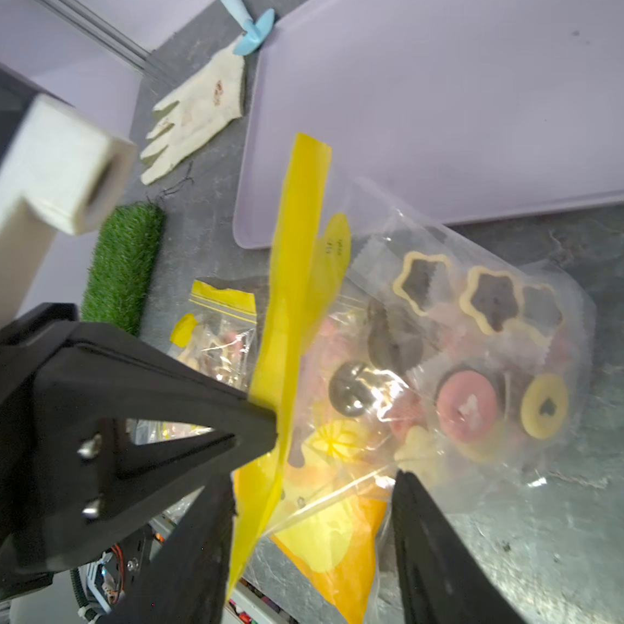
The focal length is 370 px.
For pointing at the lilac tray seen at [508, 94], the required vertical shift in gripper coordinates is up.
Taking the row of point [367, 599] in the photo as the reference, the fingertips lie above it.
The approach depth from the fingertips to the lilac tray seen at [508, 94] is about 22.8cm.
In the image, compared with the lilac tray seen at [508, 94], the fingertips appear lower.
